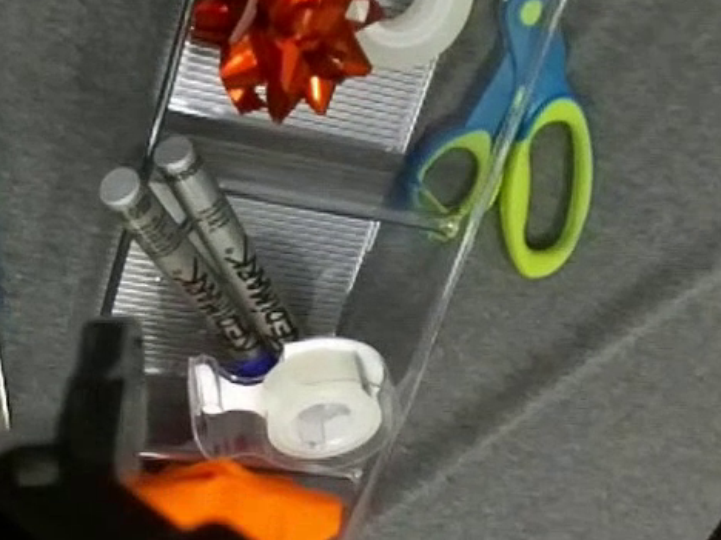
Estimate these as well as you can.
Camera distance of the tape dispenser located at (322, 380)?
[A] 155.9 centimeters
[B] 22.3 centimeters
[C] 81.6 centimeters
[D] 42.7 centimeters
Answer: [D] 42.7 centimeters
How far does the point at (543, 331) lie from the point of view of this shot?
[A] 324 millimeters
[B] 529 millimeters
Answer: [B] 529 millimeters
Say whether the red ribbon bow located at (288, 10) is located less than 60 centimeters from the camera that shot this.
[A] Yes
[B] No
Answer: [A] Yes
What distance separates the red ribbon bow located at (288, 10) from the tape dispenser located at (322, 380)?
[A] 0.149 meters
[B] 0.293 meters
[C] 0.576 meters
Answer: [A] 0.149 meters
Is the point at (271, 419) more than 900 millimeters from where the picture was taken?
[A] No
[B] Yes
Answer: [A] No
